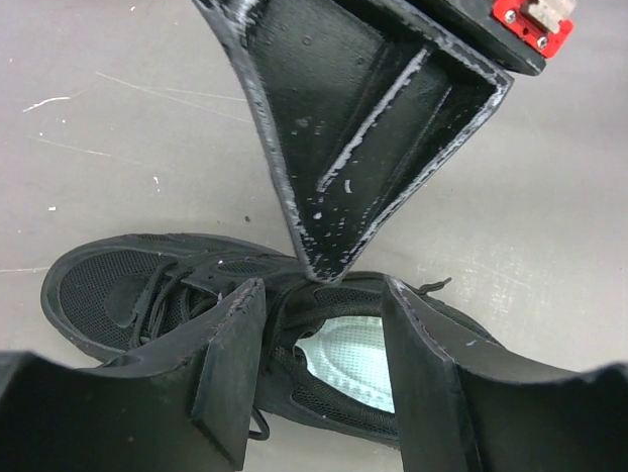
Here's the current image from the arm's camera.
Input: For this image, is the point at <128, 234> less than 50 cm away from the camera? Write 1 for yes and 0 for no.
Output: 1
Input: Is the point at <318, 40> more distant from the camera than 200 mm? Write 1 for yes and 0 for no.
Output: 0
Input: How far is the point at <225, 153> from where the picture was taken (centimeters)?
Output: I'd estimate 32.2 cm.
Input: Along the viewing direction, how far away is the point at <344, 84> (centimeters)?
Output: Estimated at 9.9 cm.
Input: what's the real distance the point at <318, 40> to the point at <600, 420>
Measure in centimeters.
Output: The distance is about 8.8 cm.
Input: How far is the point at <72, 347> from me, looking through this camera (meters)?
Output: It's roughly 0.280 m from the lens.
